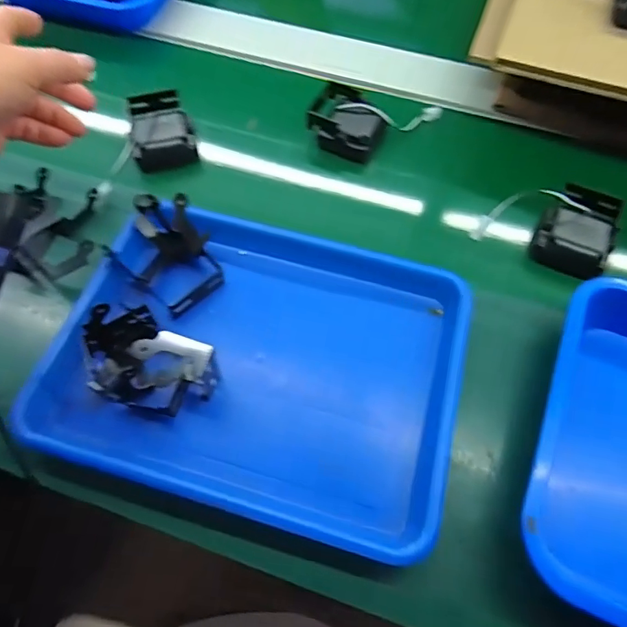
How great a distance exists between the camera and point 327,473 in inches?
14.77

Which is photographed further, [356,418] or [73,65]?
[356,418]

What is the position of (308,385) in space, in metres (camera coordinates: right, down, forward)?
(-0.004, 0.064, 0.419)

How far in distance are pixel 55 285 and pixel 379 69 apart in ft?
1.61

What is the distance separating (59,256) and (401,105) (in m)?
0.43

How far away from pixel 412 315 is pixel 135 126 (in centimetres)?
37.6

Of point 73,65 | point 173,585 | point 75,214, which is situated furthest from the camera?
point 173,585

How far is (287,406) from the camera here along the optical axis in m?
0.41

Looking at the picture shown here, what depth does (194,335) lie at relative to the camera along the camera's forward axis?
0.42 metres

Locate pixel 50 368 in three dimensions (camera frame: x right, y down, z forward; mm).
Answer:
(-212, 44, 379)

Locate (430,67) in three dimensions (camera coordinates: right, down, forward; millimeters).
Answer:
(154, -324, 615)

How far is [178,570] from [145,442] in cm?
24.7

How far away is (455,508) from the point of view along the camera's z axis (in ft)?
1.22

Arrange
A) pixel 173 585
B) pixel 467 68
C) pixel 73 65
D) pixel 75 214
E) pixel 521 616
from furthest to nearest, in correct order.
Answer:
1. pixel 467 68
2. pixel 173 585
3. pixel 75 214
4. pixel 521 616
5. pixel 73 65

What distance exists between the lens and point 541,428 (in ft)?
1.14

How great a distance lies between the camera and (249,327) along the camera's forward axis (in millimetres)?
439

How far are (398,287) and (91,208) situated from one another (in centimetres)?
32.3

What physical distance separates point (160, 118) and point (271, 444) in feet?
1.27

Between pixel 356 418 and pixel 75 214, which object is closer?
pixel 356 418

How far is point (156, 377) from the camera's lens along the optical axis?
39.8cm

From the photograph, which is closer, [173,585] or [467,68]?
[173,585]

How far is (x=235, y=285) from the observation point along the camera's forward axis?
0.45m

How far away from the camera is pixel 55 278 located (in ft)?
1.49
